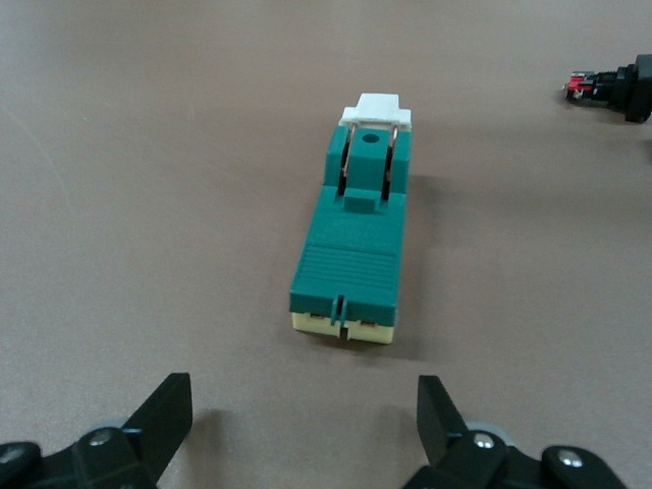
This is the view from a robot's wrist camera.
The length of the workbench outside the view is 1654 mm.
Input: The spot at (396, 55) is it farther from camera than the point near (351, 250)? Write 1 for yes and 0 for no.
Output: 1
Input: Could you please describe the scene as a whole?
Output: A green plastic component with a white piece at its far end and a cream base rests on a smooth grey-brown surface. Two black gripper fingers with metal screws enter from the bottom corners. A black part with a red detail is partly visible at the upper right edge.
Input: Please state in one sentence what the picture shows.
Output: The picture shows a green plastic component with a white top piece and a cream base lying on a plain grey-brown surface in front of two black gripper fingers.
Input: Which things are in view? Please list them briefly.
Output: Green and white plastic component, black part with red detail, two black gripper fingers, plain surface
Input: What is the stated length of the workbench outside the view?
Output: 1654 mm
